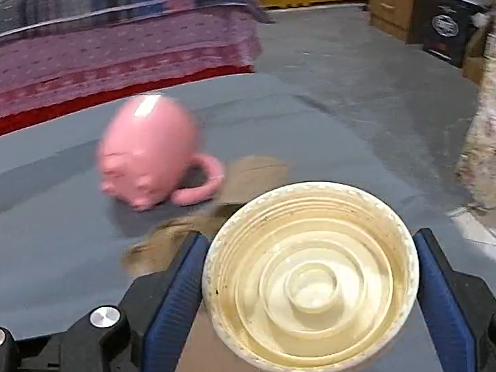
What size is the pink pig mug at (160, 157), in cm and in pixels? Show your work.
Actual span ≈ 8.7 cm
Edges: (153, 93), (165, 200)
Span in the image = sqrt((165 - 153)^2 + (200 - 93)^2) = 108 px
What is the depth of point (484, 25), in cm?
173.2
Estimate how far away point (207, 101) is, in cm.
45.3
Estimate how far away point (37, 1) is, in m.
0.959
